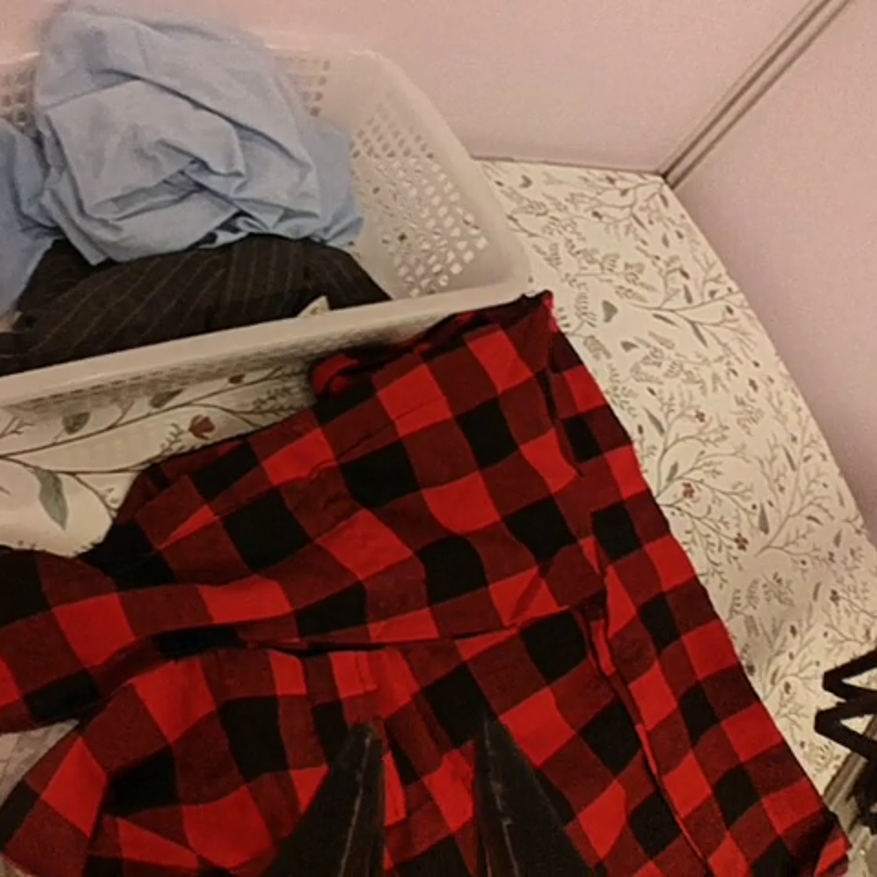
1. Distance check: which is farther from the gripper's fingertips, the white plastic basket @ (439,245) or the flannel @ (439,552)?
the white plastic basket
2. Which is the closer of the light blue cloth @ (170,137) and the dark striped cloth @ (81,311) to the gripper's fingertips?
the dark striped cloth
